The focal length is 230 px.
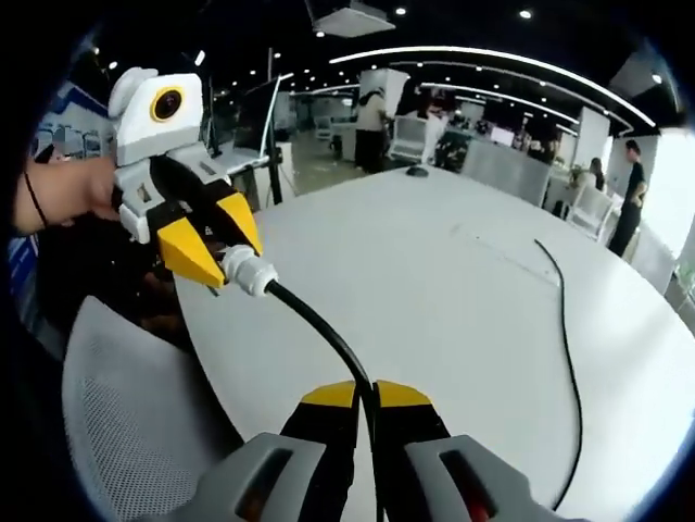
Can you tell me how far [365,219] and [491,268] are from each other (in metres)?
0.32

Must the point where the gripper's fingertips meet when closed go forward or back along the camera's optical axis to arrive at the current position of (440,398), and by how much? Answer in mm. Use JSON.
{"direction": "forward", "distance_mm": 101}

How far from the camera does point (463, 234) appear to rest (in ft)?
1.73

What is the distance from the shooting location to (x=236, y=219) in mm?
121

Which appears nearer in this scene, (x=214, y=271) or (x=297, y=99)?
(x=214, y=271)

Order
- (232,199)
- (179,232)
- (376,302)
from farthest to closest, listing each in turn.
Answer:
(376,302)
(232,199)
(179,232)

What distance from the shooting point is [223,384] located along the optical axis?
22.9 centimetres

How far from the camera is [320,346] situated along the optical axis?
286mm

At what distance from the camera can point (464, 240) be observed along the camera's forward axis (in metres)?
0.50

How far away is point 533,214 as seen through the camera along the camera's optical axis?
2.289ft

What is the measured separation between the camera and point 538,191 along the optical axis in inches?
30.88

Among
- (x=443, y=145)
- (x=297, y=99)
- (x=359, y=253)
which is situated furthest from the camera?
(x=297, y=99)

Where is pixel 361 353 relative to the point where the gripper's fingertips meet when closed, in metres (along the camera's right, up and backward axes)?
(0.000, -0.044, -0.153)

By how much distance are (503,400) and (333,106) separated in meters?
5.28

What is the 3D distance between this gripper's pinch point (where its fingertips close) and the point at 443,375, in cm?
17.5

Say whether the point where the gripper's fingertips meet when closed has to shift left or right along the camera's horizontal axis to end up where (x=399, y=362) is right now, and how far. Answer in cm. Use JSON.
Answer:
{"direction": "right", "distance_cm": 4.7}

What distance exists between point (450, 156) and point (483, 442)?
293.0 centimetres

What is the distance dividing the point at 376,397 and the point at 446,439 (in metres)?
0.04

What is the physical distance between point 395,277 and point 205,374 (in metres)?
0.34

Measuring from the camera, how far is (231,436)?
7.66 inches

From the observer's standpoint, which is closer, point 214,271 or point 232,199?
point 214,271

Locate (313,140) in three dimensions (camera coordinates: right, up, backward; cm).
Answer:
(-95.8, 278.1, -431.3)

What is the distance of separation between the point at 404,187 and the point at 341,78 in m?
5.44

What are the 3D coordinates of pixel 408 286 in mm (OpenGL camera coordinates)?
(85, -27, -379)

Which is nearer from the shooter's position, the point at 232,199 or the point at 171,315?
the point at 232,199

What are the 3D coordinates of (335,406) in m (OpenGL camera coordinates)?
(-0.009, -0.053, -0.079)

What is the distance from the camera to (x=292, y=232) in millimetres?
514
